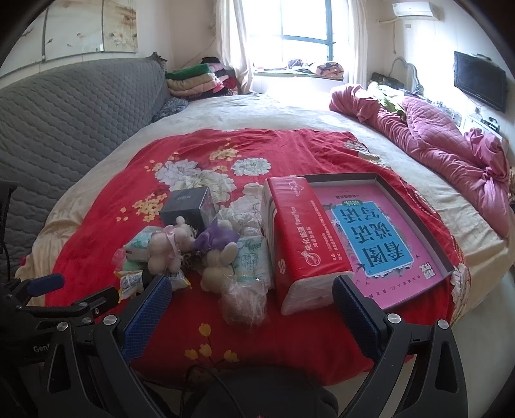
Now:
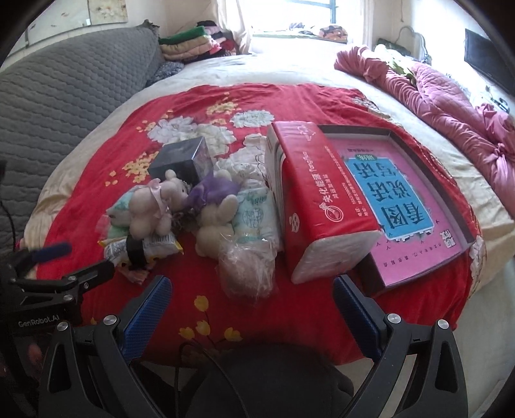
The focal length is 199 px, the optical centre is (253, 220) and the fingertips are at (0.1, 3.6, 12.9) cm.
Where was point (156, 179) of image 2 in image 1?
[170, 226]
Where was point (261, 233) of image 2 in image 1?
[256, 274]
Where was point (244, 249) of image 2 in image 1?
[242, 287]
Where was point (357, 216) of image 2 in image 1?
[332, 261]
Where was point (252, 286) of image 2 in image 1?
[248, 315]
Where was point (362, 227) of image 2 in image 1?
[336, 269]
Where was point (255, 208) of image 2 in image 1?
[251, 253]
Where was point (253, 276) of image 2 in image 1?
[249, 308]
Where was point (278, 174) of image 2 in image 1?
[271, 224]
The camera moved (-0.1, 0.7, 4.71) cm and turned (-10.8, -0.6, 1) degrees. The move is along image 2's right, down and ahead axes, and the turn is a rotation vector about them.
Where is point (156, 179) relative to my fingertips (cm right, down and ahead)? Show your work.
Same point in image 1: (170, 226)
Lens distortion: too large to triangulate
Estimated depth ≈ 19.1 cm
Right of the camera ≈ -10.4 cm
Down from the camera ≈ -4.3 cm
From the fingertips = (right, down, depth) - fingertips = (-10.4, -4.3, 19.1) - (0.1, 3.6, 12.9) = (-10.5, -7.9, 6.2) cm
Between the fingers? no
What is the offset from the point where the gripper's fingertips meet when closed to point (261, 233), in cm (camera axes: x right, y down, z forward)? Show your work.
Same point in image 1: (256, 274)
Lens distortion: small
Corrected for the turn = (256, 274) rotated by (10.8, 0.6, -1) degrees = (259, 235)
Disparity in x = 259 - 261 = -2 px, too small to triangulate
Estimated depth ≈ 20.1 cm
Right of the camera = (x - centre x) · depth / focal length = (261 - 253) · 20.1 / 199 = 0.8 cm
Down from the camera = (y - centre y) · depth / focal length = (233 - 220) · 20.1 / 199 = 1.3 cm
From the fingertips = (right, down, depth) - fingertips = (0.8, 1.3, 20.1) - (0.1, 3.6, 12.9) = (0.7, -2.3, 7.2) cm
Between the fingers? no
